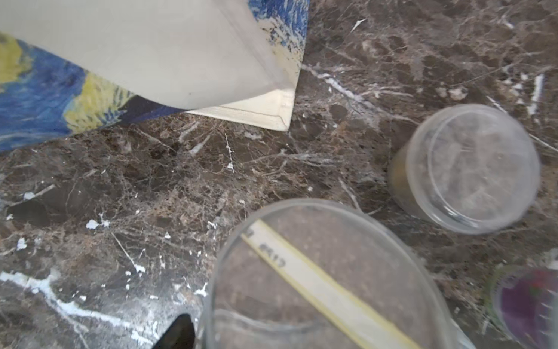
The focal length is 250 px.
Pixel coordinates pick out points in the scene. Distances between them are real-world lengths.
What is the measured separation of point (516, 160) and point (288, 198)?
0.157 meters

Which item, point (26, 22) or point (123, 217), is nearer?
point (26, 22)

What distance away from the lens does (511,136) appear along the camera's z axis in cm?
16.5

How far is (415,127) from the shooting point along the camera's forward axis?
231 millimetres

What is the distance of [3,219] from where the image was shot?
217mm

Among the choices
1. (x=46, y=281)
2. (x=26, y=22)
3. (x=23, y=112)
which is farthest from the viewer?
(x=46, y=281)

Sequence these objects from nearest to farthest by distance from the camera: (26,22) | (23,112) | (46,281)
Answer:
(26,22)
(23,112)
(46,281)

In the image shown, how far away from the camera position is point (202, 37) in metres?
0.103

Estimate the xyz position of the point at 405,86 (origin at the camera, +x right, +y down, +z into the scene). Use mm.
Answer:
(116, -75, 237)

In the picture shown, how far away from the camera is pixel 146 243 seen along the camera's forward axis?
0.704 feet

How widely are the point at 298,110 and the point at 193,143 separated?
0.326 ft

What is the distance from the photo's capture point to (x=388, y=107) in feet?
0.767

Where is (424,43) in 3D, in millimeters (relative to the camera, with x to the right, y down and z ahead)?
(137, -114, 243)

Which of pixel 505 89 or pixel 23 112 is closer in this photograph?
pixel 23 112

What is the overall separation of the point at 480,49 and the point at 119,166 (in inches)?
13.69

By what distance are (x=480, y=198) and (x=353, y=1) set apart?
0.656ft

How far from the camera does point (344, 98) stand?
0.771ft

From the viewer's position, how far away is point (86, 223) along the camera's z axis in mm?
217

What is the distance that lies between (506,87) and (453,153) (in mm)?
137

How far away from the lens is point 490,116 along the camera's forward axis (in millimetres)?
167

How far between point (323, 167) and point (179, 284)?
156mm

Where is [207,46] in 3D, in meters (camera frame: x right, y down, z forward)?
(-0.031, -0.051, 0.109)
